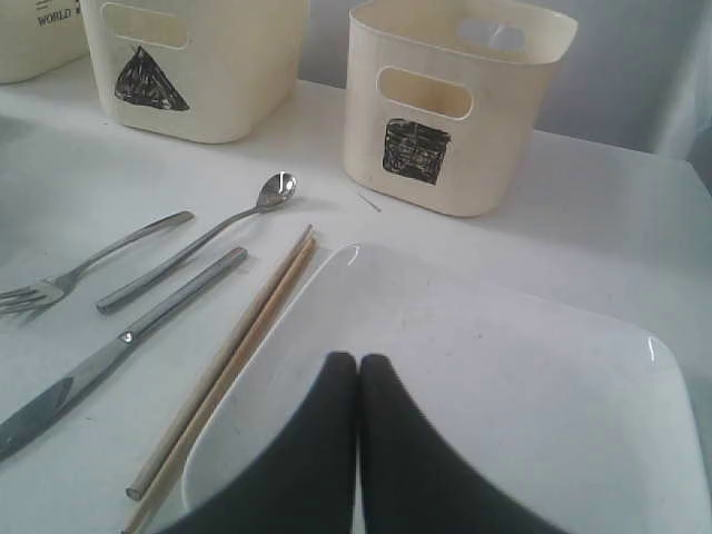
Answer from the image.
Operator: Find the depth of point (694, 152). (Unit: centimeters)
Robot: 69.2 centimeters
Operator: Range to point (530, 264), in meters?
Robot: 0.456 meters
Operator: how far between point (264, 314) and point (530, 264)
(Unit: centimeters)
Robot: 22.8 centimeters
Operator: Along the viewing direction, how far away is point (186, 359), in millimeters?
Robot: 324 millimeters
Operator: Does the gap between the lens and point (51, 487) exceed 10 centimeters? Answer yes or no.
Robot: yes
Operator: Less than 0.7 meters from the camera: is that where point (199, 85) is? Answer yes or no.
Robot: yes
